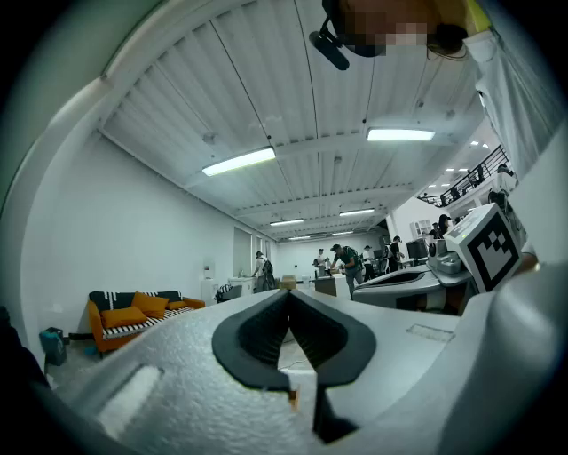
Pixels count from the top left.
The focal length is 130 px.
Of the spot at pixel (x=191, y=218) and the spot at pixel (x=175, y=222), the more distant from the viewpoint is the spot at pixel (x=191, y=218).
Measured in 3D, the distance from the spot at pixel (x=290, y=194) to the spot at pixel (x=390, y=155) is 8.0ft.
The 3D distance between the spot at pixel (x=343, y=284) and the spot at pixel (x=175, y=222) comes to 15.5ft.
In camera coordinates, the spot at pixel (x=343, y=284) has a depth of 12.5ft.
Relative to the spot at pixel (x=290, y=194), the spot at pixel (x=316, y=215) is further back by 5.0ft.
